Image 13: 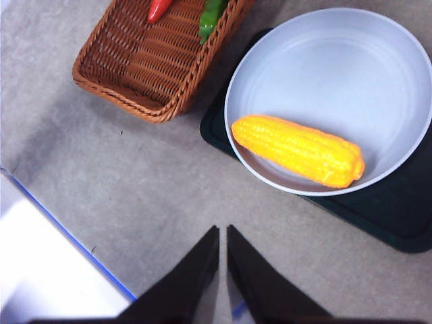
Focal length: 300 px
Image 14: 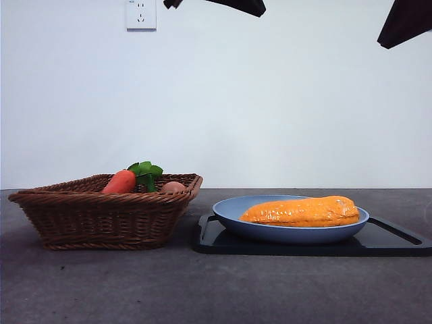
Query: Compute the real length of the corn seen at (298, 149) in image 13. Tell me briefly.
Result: I'd put the corn seen at (298, 149) in image 13 at 13.5 centimeters.
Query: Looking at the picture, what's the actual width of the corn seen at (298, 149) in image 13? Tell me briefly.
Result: My estimate is 4.5 centimeters.
